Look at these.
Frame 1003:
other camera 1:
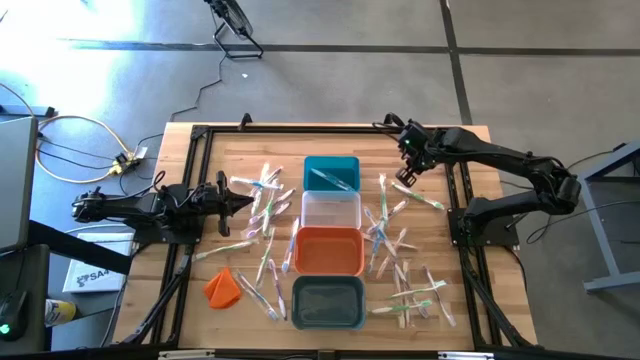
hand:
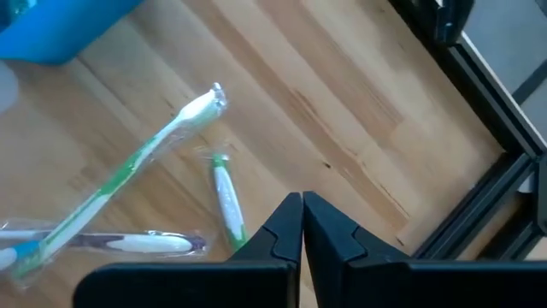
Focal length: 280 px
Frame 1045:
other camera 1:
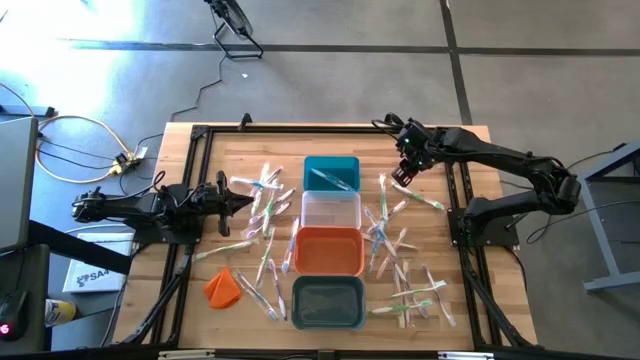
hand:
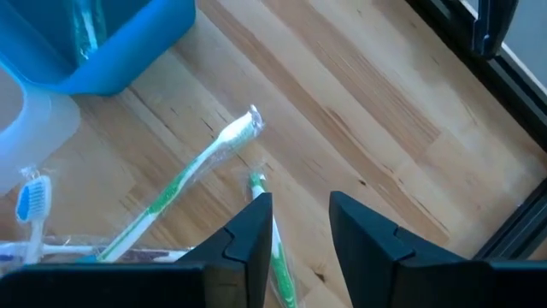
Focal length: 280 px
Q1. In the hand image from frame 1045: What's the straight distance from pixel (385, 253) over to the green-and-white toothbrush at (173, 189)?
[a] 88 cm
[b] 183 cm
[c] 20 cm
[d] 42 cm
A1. c

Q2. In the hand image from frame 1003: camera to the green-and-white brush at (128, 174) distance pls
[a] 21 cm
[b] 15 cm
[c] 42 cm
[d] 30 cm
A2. a

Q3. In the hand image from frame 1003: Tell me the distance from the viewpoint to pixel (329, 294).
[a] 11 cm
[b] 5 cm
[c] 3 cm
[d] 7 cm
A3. d

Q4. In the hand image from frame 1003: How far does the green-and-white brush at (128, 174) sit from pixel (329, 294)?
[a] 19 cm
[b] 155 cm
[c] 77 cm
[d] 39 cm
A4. a

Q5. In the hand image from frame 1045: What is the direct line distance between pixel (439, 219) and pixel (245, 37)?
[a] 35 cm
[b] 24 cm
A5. b

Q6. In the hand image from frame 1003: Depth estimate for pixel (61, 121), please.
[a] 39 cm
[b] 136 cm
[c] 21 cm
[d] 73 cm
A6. c

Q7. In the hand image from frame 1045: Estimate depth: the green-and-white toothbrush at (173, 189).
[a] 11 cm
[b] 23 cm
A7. b

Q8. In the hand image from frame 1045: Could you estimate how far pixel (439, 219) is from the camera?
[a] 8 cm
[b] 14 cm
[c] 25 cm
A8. c

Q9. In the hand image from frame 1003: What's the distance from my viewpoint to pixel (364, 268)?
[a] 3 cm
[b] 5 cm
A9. b

